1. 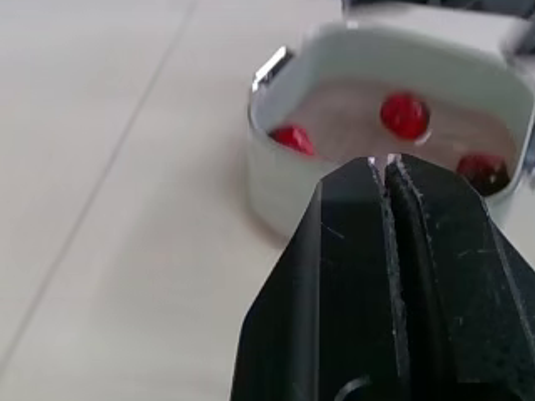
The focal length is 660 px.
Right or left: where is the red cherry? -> Right.
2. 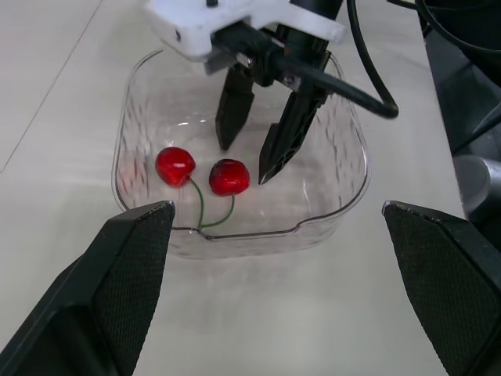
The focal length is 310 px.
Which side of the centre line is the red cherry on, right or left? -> Left.
